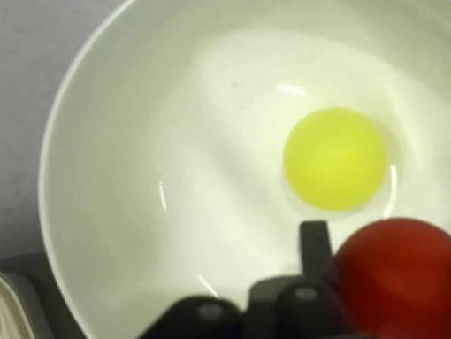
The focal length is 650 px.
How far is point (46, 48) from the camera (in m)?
0.30
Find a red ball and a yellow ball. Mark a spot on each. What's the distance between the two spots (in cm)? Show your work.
Red ball: at (406, 296), depth ≈ 15.6 cm
Yellow ball: at (334, 160), depth ≈ 24.2 cm
Difference across the image ≈ 3.6 cm
Depth difference = 24.2 − 15.6 = 8.6 cm
Distance = √(difference across the image² + depth difference²) = √(3.6² + 8.6²) = 9.3 cm
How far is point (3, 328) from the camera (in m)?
0.32
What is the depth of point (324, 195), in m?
0.25
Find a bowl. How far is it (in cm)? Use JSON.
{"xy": [135, 116], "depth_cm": 26.0}
